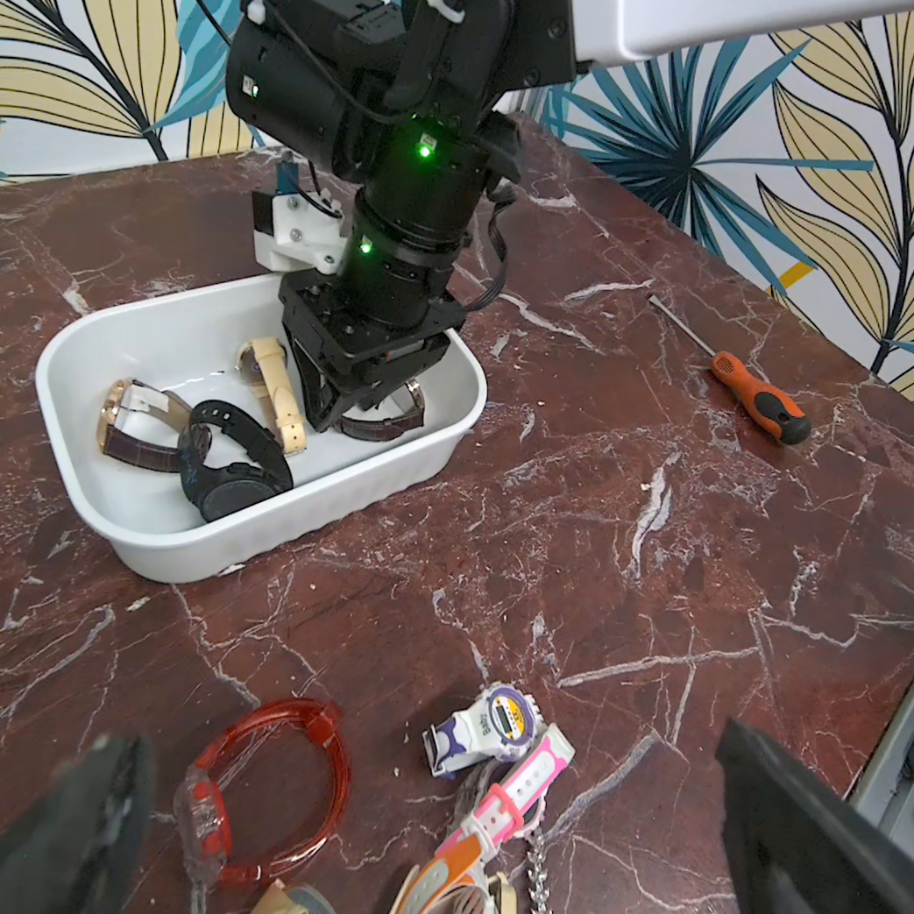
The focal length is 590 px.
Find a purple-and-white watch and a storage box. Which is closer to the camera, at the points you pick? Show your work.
Purple-and-white watch: at (491, 725), depth ≈ 28.1 cm
Storage box: at (268, 525), depth ≈ 31.6 cm
Depths: 28.1 < 31.6
Answer: purple-and-white watch
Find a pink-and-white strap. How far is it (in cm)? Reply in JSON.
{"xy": [519, 783], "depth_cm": 26.9}
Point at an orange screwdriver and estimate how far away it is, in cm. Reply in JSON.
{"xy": [764, 407], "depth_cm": 50.8}
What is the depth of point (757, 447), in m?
0.507
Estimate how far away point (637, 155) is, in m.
0.793
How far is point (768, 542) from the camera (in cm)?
44.2
